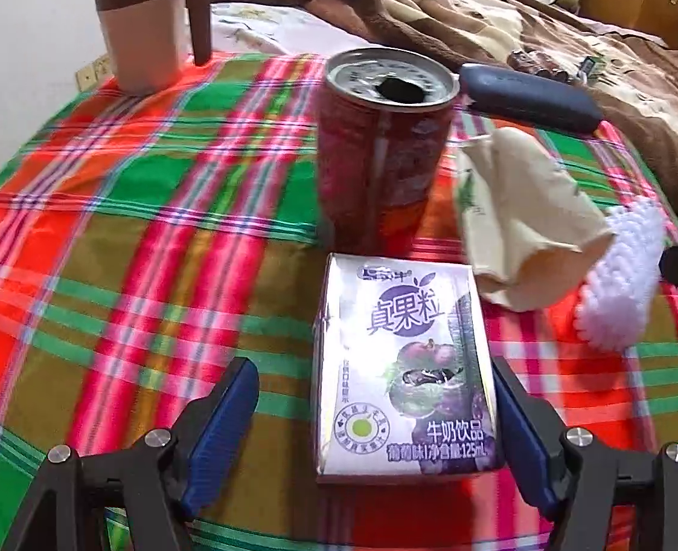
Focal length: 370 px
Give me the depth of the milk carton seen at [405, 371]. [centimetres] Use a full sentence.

The milk carton seen at [405, 371] is at a depth of 10.0 centimetres.

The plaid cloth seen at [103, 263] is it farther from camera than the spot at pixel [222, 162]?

nope

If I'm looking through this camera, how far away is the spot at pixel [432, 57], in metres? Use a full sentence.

The camera sees the spot at pixel [432, 57] at a depth of 0.466 metres.

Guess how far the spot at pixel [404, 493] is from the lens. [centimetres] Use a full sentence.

The estimated depth of the spot at pixel [404, 493] from the camera is 10.9 centimetres.

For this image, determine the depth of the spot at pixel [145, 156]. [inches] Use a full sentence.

Relative to the camera, the spot at pixel [145, 156] sits at a depth of 8.4 inches.

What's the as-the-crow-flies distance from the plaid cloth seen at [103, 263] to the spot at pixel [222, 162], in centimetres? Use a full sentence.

Measured point to point, the plaid cloth seen at [103, 263] and the spot at pixel [222, 162] are 9.3 centimetres apart.

